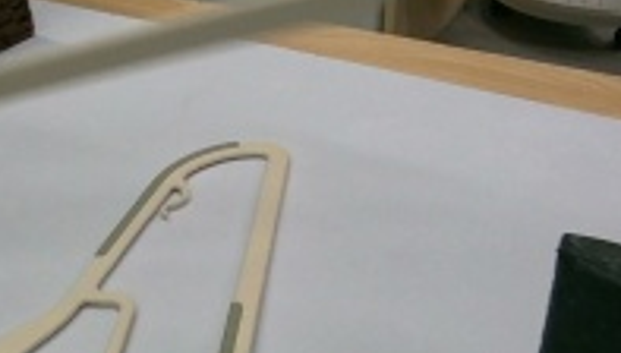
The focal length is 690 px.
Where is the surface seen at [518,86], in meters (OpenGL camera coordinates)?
(0.139, 0.060, -0.507)

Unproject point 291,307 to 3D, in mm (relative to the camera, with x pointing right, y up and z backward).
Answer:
(-9, -58, -303)

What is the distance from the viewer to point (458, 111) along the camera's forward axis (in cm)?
43.9

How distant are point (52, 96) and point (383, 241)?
26.4 cm

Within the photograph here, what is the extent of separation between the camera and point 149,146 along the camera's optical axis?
41.0 cm

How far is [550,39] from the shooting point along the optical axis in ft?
6.271

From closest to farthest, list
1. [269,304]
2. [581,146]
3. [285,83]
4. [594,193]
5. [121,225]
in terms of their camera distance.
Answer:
[269,304] < [121,225] < [594,193] < [581,146] < [285,83]

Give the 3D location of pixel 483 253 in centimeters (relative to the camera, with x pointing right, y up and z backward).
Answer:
(7.8, -3.6, -33.5)

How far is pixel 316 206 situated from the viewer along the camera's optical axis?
0.362 metres

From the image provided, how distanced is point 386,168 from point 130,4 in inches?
13.79

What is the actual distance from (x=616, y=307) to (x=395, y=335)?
0.690 feet

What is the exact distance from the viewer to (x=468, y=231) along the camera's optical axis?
0.347 m

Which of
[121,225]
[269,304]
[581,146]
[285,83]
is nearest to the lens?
[269,304]

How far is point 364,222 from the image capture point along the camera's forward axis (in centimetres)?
35.3

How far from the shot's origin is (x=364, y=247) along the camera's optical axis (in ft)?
1.104

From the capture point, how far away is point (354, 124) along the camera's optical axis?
1.411 feet

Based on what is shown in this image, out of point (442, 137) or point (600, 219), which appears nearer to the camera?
point (600, 219)

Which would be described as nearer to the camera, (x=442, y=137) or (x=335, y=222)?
(x=335, y=222)

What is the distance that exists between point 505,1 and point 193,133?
167.7cm

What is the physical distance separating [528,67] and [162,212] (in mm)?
304

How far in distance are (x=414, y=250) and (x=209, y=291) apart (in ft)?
0.325

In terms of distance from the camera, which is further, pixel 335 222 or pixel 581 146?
pixel 581 146

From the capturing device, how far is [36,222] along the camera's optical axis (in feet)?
1.148
